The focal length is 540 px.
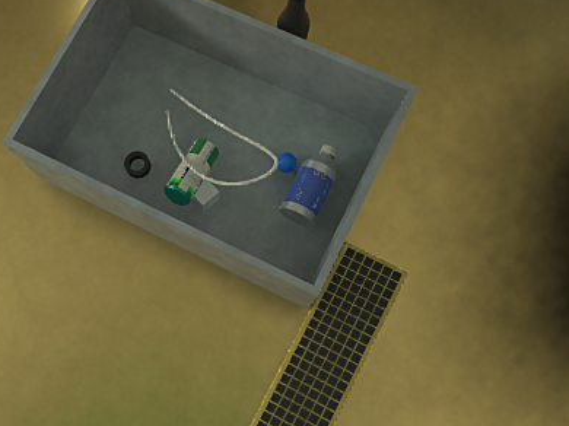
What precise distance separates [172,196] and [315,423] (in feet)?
1.591

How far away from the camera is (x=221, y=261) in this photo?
0.983 metres

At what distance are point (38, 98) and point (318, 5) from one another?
61.9cm

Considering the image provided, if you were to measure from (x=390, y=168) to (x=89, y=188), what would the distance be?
0.581 metres

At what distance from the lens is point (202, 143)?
103.1 cm

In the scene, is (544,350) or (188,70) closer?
(544,350)

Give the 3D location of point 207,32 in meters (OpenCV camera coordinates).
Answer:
(-0.151, -0.348, 1.076)

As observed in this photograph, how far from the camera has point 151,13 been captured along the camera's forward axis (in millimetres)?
1101

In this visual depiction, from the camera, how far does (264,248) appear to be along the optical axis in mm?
1051

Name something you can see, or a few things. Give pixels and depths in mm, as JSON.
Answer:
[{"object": "can", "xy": [186, 177], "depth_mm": 981}, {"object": "keyboard", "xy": [323, 363], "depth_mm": 987}, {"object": "bottle", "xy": [310, 188], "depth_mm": 1018}]

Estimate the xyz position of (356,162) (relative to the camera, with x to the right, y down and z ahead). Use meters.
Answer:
(0.139, -0.097, 1.113)

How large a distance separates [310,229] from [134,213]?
0.340 metres

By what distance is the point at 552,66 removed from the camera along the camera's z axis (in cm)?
120.2

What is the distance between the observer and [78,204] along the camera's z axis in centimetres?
105.2

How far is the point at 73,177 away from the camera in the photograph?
2.925 feet

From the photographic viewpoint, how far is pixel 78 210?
104.9 centimetres
